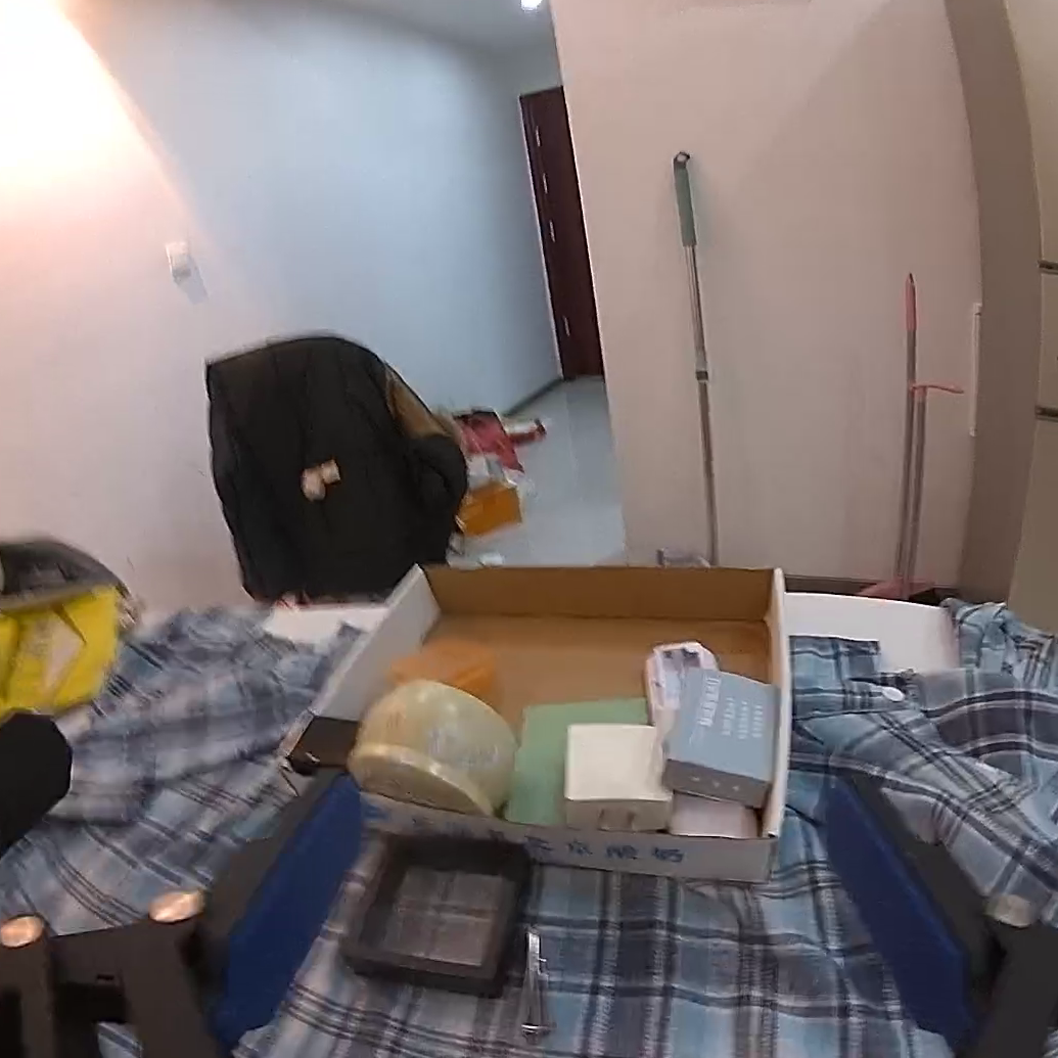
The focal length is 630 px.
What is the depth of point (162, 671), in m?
0.43
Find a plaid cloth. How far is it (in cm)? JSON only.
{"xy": [693, 1047], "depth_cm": 18.6}
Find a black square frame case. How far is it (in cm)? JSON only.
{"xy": [438, 914], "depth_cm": 25.3}
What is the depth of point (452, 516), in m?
1.53
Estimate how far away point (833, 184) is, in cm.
110.7
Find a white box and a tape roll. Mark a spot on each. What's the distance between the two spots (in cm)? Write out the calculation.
White box: at (616, 786), depth ≈ 26.5 cm
Tape roll: at (438, 740), depth ≈ 25.3 cm
Gap in the image plane ≈ 7.8 cm
Depth gap = 26.5 − 25.3 = 1.2 cm
Distance = √(gap in the image plane² + depth gap²) = √(7.8² + 1.2²) = 7.9 cm
